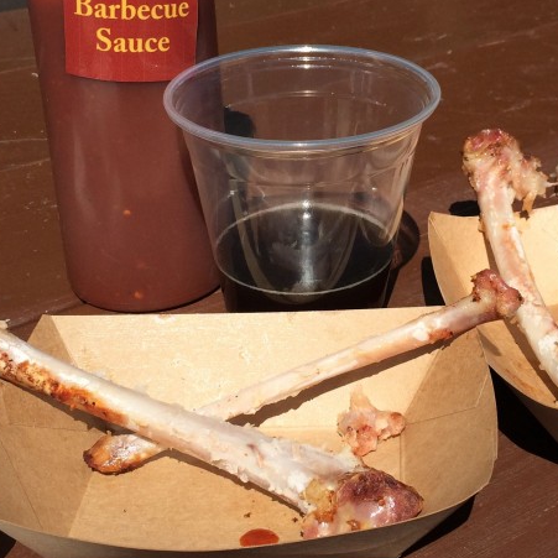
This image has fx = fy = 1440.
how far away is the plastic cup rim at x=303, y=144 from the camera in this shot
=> Around 18.4 in.
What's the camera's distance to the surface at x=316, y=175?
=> Around 19.5 in.
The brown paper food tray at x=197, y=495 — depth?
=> Around 17.4 in.
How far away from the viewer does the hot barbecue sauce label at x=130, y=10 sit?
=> Around 19.2 in.
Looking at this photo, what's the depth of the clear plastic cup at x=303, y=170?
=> Around 19.4 in.
